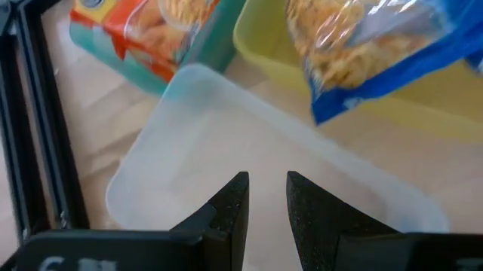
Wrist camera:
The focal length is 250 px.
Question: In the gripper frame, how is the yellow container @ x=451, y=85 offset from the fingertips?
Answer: right by 14.8 centimetres / up by 3.0 centimetres / forward by 9.1 centimetres

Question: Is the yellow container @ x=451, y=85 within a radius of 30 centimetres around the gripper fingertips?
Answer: yep

